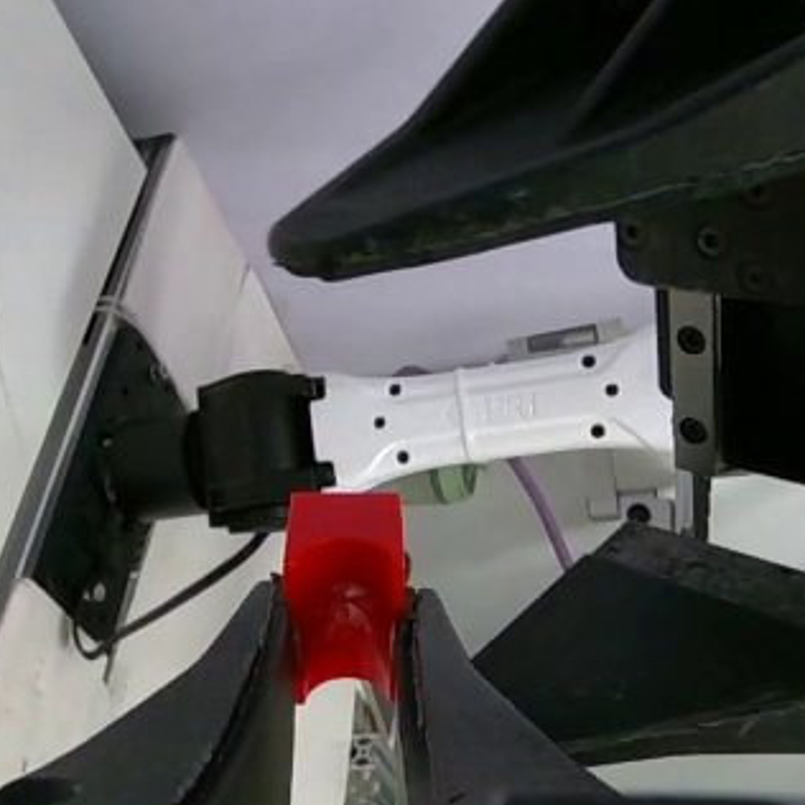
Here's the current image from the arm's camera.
### How long is the small red lego physically?
It's about 25mm long.

### To grasp the small red lego, what opening width is needed?
I'd estimate 16mm.

### what depth is the small red lego at
Maybe 132mm.

